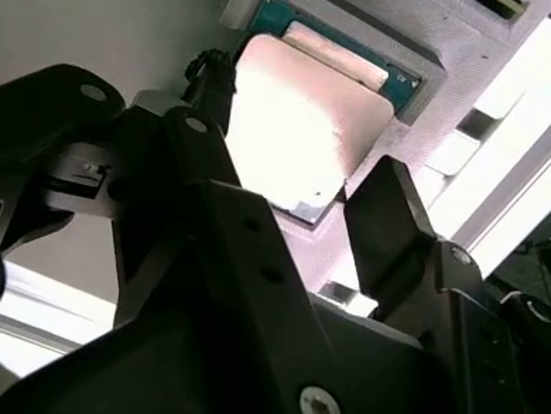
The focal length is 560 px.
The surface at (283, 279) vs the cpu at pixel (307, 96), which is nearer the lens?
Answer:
The surface at (283, 279)
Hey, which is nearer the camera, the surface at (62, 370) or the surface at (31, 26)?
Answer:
The surface at (62, 370)
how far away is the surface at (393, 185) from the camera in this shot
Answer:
15cm
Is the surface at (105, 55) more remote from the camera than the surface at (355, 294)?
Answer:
No
